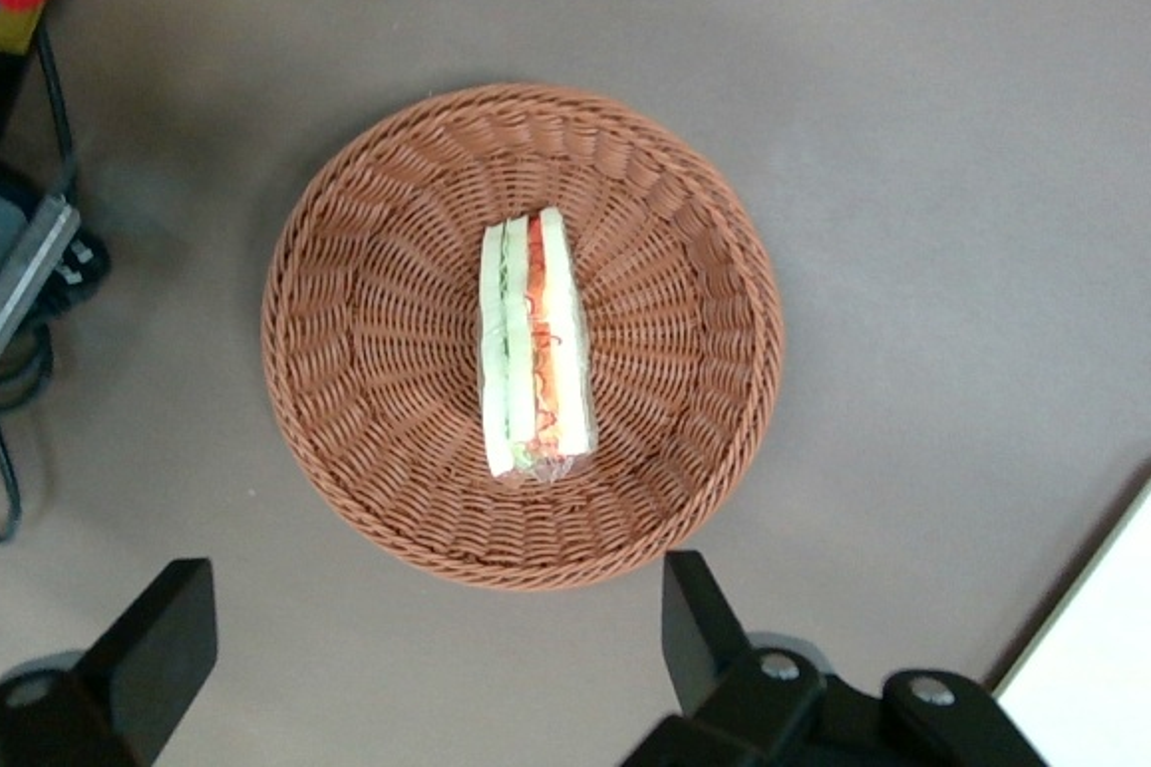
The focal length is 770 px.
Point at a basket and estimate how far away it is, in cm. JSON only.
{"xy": [706, 231], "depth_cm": 42.7}
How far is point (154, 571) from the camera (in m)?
0.533
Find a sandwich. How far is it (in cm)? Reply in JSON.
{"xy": [537, 348], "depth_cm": 39.0}
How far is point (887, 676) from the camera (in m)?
0.524
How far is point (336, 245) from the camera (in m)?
0.450
